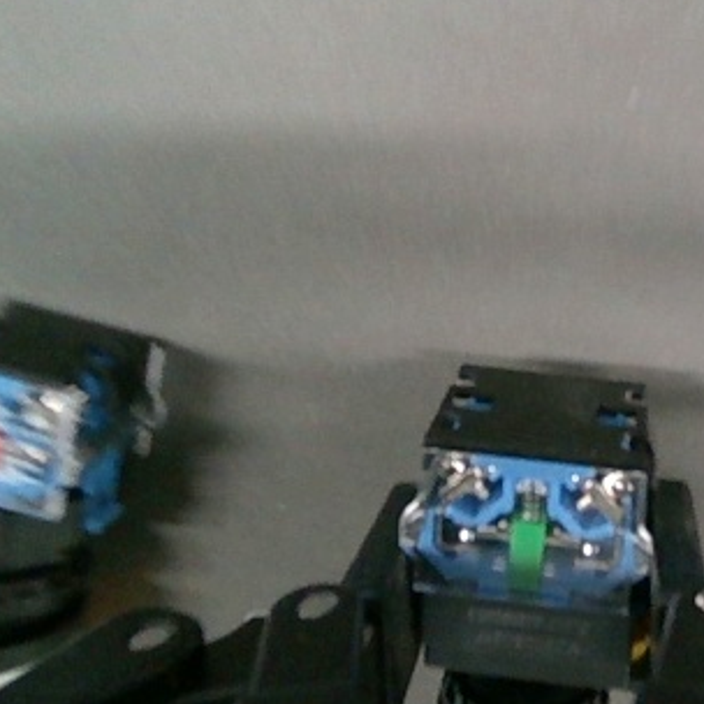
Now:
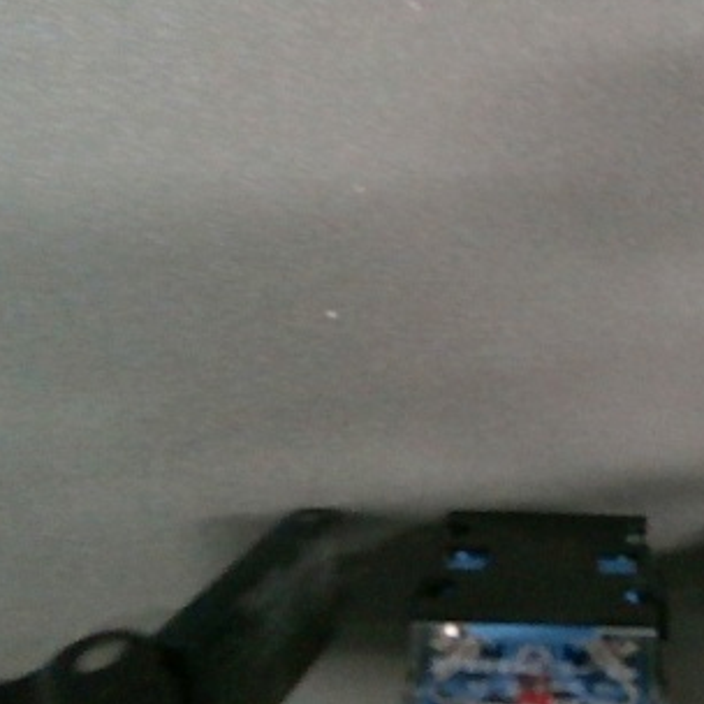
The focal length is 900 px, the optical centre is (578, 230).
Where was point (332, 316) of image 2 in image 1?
out of view
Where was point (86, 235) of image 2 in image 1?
out of view
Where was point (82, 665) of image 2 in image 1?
on the gripper
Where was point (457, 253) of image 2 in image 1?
[30, 87]
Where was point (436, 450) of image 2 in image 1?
out of view
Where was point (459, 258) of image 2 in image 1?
[32, 91]
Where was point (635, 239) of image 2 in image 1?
[168, 105]
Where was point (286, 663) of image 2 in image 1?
on the gripper
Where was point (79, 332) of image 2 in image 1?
out of view
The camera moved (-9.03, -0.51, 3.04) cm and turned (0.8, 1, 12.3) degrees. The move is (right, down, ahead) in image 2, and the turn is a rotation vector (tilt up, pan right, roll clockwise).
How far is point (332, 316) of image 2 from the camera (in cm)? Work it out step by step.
Same point in image 1: out of view, so can't triangulate
Depth ~ 13.6 cm
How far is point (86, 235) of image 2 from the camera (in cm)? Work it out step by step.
Same point in image 1: out of view, so can't triangulate
Depth ~ 13.3 cm
